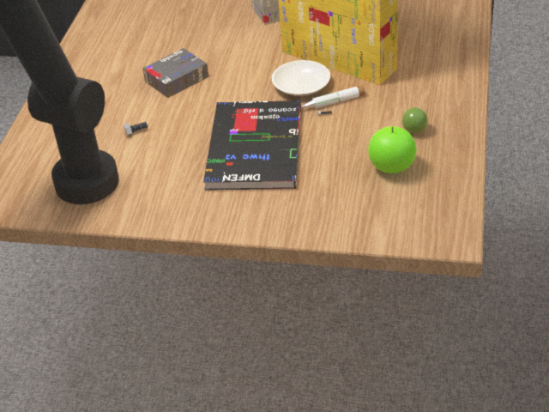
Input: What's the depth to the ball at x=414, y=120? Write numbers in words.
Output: one hundred fifty-six centimetres
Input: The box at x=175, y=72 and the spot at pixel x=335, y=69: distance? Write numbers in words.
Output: twenty-seven centimetres
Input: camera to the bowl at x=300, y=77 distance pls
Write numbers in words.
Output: one hundred seventy-one centimetres
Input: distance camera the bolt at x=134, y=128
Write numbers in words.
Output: one hundred sixty-three centimetres
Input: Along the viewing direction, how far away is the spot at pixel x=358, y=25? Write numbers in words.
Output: one hundred sixty-four centimetres
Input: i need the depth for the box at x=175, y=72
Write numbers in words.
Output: one hundred seventy-one centimetres
